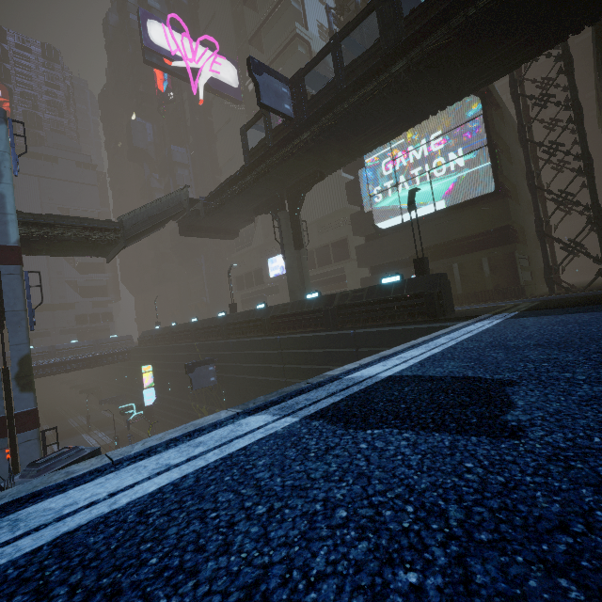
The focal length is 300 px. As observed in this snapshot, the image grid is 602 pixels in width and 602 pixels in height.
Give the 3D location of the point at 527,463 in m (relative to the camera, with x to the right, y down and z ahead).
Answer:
(1.29, 0.92, 1.71)

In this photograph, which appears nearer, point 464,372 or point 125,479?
point 125,479

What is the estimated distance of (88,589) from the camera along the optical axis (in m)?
1.28

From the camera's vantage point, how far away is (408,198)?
16047 millimetres

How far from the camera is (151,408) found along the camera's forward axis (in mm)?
38312

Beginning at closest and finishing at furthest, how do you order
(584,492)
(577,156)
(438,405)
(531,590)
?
(531,590) < (584,492) < (438,405) < (577,156)

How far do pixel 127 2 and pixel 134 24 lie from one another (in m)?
5.40

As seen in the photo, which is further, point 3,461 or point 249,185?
point 249,185

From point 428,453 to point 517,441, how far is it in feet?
1.91

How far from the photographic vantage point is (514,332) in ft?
20.8

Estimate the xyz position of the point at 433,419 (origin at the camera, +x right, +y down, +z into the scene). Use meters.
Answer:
(1.10, 0.99, 2.51)

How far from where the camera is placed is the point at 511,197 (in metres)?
22.3

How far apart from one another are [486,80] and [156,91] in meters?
76.7

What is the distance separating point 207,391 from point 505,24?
30.2 metres

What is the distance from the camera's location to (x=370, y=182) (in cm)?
2586

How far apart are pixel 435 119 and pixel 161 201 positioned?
21.8 meters

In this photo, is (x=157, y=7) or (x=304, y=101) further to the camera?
(x=157, y=7)

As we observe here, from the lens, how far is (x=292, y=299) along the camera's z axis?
22.9 metres

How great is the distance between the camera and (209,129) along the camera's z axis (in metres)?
58.7

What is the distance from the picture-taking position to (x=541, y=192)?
21.7 meters

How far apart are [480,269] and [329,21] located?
24.9 m

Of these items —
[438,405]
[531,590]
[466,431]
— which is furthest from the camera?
[438,405]

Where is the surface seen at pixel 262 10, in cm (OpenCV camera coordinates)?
(-518, -3944, 4091)
